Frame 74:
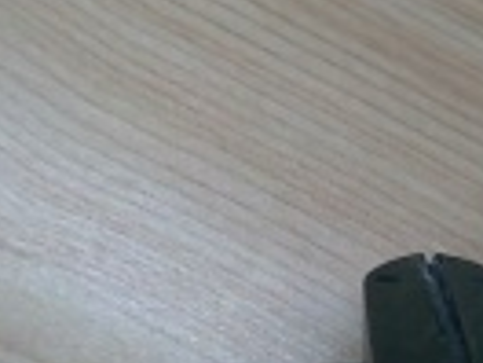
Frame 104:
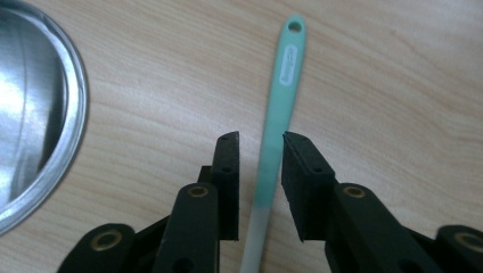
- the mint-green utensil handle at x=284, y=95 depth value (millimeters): 134
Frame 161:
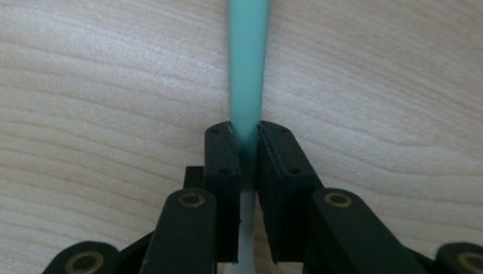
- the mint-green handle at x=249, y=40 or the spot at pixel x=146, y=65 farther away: spot at pixel x=146, y=65
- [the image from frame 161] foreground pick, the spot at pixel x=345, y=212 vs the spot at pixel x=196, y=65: spot at pixel x=345, y=212
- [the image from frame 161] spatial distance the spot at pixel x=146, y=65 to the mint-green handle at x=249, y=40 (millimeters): 46
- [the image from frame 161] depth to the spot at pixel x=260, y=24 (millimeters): 86
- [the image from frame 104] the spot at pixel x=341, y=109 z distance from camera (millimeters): 137
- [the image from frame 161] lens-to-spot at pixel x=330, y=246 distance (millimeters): 62
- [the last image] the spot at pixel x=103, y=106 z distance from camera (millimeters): 114
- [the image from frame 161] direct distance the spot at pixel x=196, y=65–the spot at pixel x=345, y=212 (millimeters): 74
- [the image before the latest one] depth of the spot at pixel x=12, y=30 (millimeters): 142
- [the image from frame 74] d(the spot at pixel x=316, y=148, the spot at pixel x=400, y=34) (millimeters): 26
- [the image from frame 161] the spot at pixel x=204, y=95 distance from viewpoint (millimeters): 116
